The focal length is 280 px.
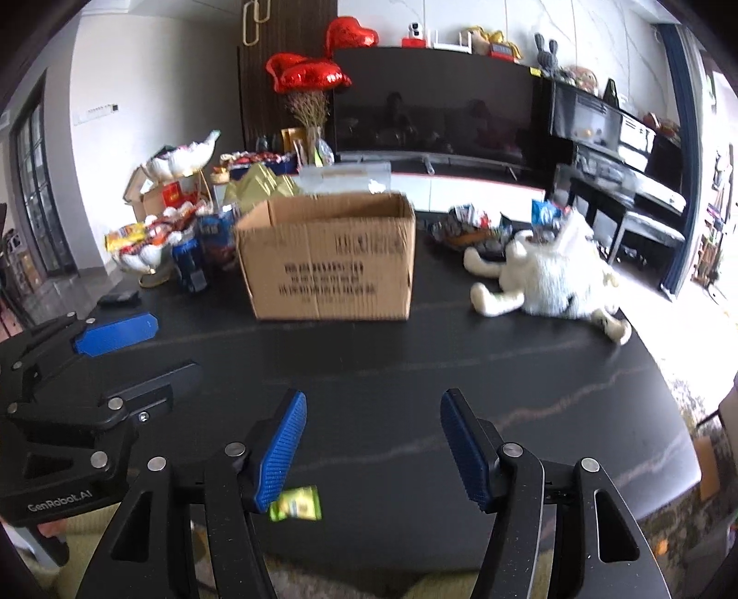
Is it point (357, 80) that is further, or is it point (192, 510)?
point (357, 80)

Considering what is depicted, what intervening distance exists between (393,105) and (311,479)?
69.51 inches

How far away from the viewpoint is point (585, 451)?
0.238 metres

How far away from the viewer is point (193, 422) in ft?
0.916

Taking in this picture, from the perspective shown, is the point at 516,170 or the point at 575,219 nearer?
the point at 575,219

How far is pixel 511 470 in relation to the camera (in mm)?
67

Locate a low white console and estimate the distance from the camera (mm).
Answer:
(479,189), 1328 mm

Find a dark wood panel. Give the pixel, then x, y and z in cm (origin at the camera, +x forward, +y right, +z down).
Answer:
[265, 103], at (137.9, -70.9, -140.4)

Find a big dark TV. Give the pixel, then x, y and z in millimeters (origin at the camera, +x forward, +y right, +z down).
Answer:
[433, 115], at (1334, 354, -1184)

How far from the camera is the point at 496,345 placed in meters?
0.376

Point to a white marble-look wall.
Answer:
(576,41)

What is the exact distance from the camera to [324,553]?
0.184 meters

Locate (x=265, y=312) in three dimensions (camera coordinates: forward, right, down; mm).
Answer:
(406, -162, -7)

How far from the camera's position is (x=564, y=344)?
0.373 metres

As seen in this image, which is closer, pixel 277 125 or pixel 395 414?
pixel 395 414

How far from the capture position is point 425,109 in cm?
131.8

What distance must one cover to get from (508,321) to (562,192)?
5.266 ft

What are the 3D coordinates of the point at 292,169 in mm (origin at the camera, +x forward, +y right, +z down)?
(1415, -458, -842)

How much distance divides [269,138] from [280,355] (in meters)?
1.782

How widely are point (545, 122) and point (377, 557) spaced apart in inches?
76.44

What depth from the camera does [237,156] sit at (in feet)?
4.644
